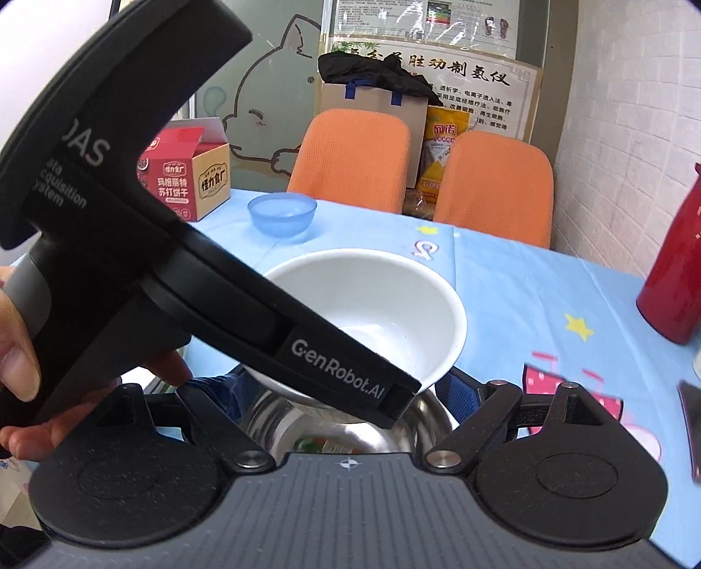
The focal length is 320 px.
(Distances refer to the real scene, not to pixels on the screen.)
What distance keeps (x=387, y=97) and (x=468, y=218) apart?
0.579m

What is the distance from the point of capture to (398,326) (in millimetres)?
163

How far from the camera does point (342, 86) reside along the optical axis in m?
1.106

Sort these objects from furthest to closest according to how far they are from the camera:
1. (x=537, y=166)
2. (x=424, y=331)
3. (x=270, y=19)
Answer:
(x=270, y=19), (x=537, y=166), (x=424, y=331)

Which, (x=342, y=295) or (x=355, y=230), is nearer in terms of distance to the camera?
(x=342, y=295)

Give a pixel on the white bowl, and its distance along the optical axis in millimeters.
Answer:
(377, 307), 168 millimeters

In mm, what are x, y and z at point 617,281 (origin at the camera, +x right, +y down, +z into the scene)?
(506, -6, 472)

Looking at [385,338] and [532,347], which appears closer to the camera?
[385,338]

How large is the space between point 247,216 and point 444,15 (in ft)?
4.050

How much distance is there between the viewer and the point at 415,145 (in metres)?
1.160

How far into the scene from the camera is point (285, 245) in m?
0.461

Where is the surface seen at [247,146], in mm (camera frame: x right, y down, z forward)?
(-554, -737, 1582)

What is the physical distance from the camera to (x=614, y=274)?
1.613ft

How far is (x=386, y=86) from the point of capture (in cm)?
106.5

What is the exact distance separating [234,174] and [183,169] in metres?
1.378

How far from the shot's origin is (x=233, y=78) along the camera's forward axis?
4.559 ft

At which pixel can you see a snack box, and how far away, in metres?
[193,173], 0.446 metres

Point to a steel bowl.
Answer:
[369, 437]

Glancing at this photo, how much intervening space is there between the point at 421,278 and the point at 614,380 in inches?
12.61

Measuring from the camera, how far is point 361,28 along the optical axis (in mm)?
1102
